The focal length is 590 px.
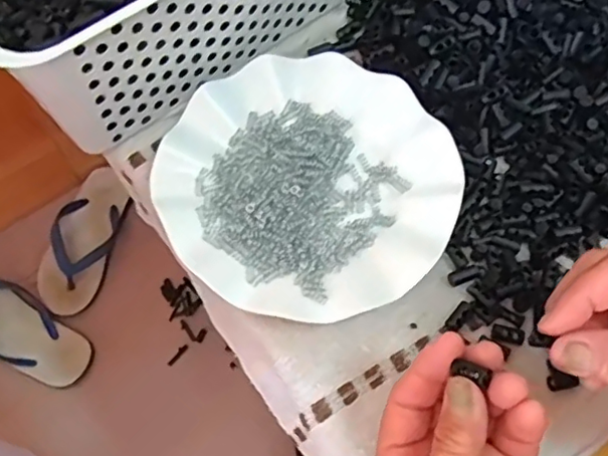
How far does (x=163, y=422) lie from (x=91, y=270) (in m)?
0.240

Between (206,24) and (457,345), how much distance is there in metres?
0.238

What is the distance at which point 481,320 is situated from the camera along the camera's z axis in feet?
1.159

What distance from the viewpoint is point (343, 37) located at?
43.8 centimetres

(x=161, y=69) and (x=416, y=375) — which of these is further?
(x=161, y=69)

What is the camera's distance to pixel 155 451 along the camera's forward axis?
81.2 cm

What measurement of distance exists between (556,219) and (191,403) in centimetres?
62.5

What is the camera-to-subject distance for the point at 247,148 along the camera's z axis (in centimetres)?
38.8

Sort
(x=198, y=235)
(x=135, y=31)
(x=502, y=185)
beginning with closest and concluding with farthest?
1. (x=135, y=31)
2. (x=198, y=235)
3. (x=502, y=185)

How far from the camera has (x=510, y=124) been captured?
39.8cm

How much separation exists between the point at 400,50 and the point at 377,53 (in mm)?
17

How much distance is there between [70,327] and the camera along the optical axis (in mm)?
832

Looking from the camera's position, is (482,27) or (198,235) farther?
(482,27)

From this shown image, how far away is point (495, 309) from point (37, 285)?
2.309 ft

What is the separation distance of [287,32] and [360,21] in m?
0.055

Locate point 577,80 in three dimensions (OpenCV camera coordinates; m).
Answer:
(0.191, -0.103, 0.407)

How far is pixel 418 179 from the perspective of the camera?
1.245 ft

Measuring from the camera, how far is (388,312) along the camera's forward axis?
35.9 centimetres

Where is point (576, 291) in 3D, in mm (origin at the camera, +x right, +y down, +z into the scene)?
(126, 30, 269)

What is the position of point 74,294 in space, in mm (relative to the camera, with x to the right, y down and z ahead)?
(-328, 96, 845)

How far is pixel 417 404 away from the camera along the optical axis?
28.6 centimetres

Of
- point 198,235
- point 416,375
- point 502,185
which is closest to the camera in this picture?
point 416,375
